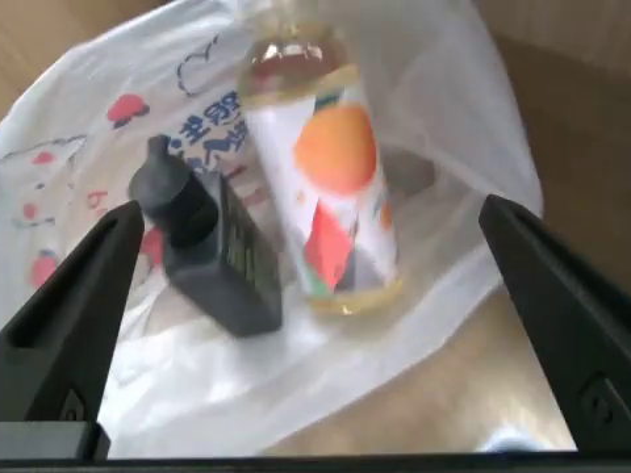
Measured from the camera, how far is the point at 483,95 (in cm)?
22.8

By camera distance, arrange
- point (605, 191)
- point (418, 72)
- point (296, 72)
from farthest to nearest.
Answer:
point (605, 191) > point (418, 72) > point (296, 72)

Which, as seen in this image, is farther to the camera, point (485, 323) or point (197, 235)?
point (485, 323)

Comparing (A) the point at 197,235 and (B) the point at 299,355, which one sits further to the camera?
(B) the point at 299,355

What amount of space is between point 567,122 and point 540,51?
7.9 centimetres

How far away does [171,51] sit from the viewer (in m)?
0.221

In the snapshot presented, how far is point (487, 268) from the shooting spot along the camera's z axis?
21.6 cm

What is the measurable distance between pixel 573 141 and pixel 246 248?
24.6 centimetres

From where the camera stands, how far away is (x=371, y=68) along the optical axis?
0.831 ft

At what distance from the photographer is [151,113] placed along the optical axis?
0.890ft

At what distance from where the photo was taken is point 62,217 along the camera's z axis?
27.7 cm

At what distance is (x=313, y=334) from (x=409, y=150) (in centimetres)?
13.3

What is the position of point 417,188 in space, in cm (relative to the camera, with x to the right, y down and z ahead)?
(6.8, -3.3, 30.0)

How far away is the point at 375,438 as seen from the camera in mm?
239

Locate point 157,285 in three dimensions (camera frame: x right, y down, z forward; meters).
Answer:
(-0.118, 0.037, 0.312)

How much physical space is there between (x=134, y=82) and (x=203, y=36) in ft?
0.161

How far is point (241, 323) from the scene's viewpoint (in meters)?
0.258
